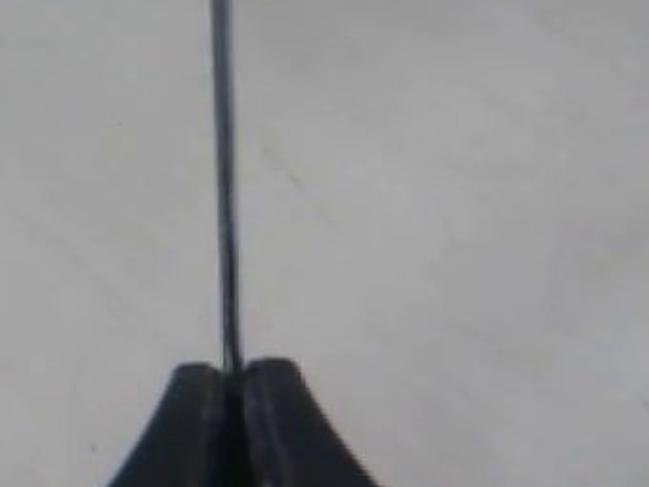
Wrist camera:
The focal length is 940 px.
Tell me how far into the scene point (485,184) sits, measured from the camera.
21.6 cm
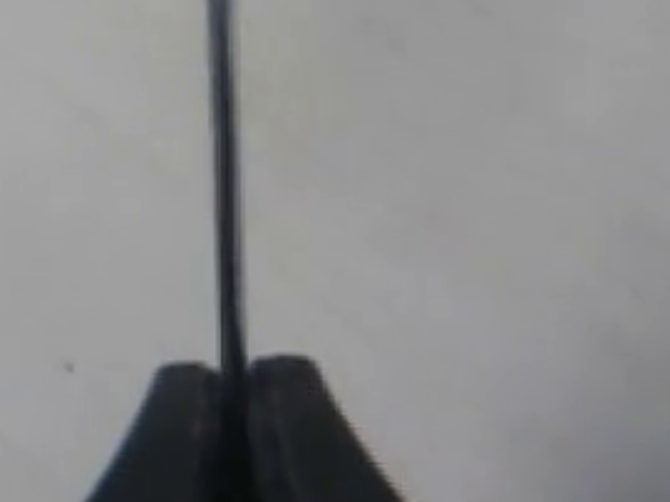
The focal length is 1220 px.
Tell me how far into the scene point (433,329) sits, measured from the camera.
17.4 cm
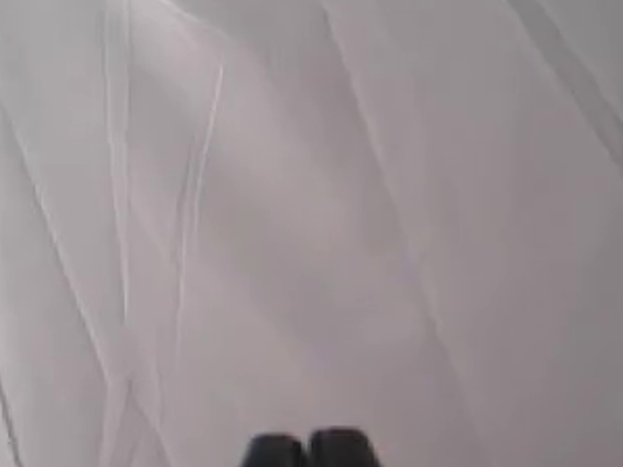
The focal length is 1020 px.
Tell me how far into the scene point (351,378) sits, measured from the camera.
89.7 cm
